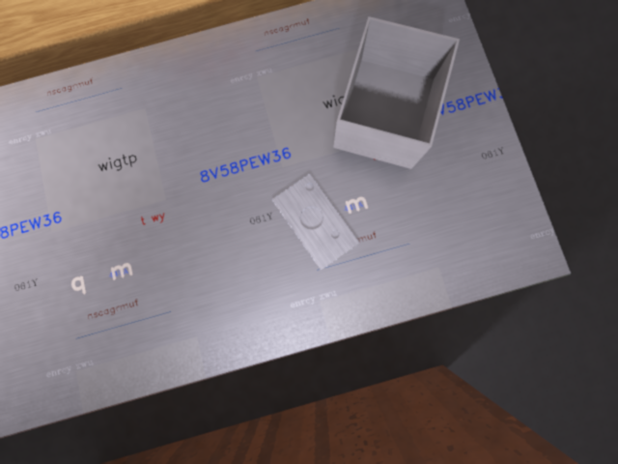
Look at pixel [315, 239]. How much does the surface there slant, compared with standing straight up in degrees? approx. 90°
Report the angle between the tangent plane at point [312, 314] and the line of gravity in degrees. approx. 90°
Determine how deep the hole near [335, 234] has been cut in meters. approx. 0.003 metres
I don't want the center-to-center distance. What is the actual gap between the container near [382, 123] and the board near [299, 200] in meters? approx. 0.054 metres
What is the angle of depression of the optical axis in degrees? approx. 82°
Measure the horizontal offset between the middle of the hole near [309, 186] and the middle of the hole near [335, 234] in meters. approx. 0.077 metres
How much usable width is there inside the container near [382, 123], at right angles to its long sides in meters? approx. 0.112 metres
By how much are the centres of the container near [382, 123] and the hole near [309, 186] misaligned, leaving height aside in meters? approx. 0.160 metres
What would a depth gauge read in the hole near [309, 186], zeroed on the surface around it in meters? approx. 0.004 metres
